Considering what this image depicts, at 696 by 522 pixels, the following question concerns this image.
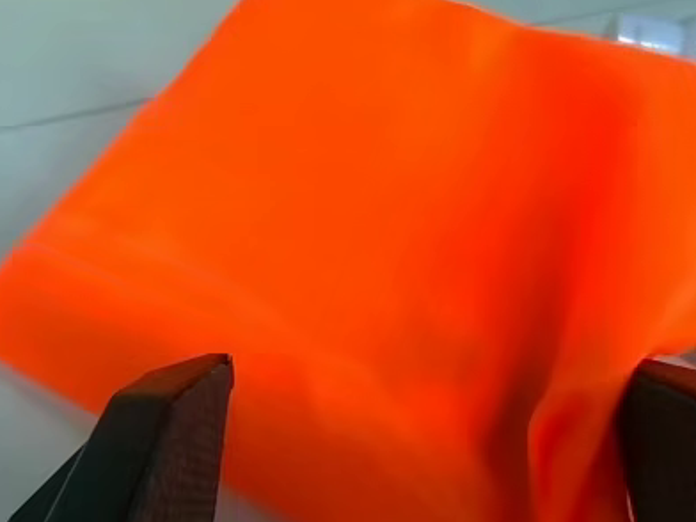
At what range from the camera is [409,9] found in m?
0.178

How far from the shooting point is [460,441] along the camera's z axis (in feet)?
0.356

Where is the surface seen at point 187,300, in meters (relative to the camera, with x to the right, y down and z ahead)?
(-0.030, 0.008, 0.130)

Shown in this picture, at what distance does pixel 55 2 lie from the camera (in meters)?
0.283

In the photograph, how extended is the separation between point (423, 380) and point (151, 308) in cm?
5.2

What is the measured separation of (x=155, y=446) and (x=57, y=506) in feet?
0.035

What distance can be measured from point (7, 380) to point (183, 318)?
4.6 cm

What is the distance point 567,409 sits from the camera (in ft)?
0.296

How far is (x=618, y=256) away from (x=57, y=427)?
10.8cm

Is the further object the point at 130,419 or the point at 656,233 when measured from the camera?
the point at 656,233

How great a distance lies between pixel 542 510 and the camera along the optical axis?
3.56 inches

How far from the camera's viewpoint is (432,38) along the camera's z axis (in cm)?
16.8

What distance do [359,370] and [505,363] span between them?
0.079 feet

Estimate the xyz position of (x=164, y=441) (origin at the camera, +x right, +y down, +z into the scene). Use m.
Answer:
(-0.019, 0.019, 0.072)

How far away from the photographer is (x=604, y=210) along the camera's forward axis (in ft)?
0.369

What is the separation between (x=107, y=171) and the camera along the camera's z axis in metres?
0.155

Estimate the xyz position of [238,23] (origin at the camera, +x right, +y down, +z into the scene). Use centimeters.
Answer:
(-2.8, -6.0, 18.2)

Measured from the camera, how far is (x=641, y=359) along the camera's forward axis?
0.300 ft

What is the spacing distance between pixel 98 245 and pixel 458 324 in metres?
0.072
